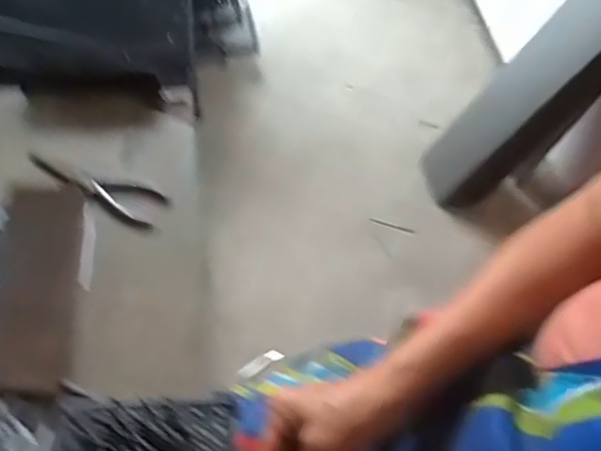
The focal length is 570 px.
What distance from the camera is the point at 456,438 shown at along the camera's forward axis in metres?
0.401

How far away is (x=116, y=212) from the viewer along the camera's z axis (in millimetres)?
658

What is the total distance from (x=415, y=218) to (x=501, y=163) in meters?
0.288

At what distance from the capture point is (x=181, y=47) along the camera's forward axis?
85.4cm

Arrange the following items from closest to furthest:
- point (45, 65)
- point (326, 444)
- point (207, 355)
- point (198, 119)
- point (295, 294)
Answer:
point (326, 444), point (207, 355), point (45, 65), point (295, 294), point (198, 119)

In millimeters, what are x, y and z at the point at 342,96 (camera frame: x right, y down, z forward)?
(111, -345, 1523)

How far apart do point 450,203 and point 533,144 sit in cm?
21.4

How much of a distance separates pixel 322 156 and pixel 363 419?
1.140 meters

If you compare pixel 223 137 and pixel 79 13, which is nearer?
pixel 79 13

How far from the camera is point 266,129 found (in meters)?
1.454

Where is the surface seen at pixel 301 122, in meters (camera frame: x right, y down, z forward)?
(0.001, -0.269, 1.486)

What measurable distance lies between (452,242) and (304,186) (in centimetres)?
40.2

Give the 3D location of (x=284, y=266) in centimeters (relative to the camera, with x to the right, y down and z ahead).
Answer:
(-3.3, 8.1, 112.5)

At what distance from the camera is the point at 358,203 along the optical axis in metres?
1.471

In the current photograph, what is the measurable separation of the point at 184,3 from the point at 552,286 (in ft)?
2.190

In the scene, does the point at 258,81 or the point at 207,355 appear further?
the point at 258,81

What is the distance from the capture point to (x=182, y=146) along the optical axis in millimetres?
733

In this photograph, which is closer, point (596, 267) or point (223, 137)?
point (596, 267)

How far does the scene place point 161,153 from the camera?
2.373 feet

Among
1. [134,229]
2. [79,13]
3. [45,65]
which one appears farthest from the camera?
[79,13]

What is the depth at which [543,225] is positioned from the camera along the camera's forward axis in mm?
434

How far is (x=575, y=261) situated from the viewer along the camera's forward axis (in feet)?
1.375

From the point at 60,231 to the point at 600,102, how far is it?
108.0 centimetres
